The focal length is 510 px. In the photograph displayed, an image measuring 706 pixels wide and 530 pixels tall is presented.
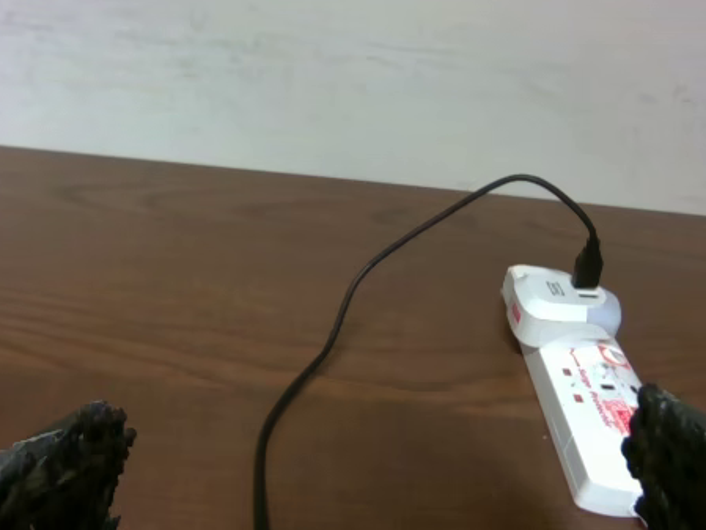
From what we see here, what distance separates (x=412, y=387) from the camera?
13.05 inches

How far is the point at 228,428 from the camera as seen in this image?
294 millimetres

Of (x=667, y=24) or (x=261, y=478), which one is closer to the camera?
(x=261, y=478)

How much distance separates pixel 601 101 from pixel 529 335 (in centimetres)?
34.9

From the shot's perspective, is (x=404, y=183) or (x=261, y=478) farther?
(x=404, y=183)

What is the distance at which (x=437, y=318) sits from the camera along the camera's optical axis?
39.6 cm

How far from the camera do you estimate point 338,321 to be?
1.236ft

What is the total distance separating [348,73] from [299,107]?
0.067m

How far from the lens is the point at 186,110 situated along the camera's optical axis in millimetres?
582

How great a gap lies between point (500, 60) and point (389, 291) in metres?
0.298

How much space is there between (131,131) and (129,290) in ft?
0.918

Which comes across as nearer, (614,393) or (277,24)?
(614,393)

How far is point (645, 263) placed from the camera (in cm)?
49.3

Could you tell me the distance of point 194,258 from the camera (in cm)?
44.4

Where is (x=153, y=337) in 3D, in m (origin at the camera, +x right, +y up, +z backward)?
(-0.137, -0.050, -0.354)

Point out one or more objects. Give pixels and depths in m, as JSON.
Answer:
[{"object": "pale wall", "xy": [334, 55], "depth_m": 0.545}]

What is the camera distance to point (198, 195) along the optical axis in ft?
1.792

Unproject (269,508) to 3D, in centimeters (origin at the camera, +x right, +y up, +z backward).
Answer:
(-4.1, -12.1, -25.4)
